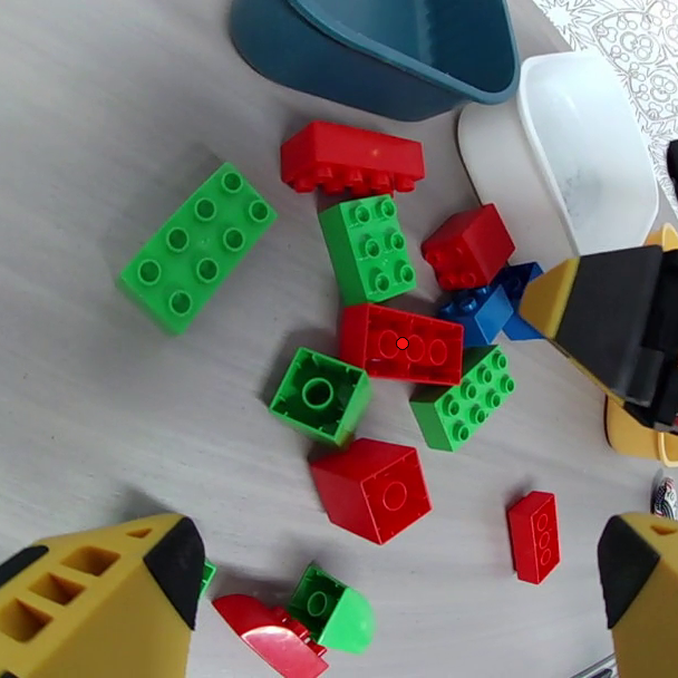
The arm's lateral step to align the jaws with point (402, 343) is 0.3 inches right.
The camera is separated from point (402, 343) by 8.8 inches.
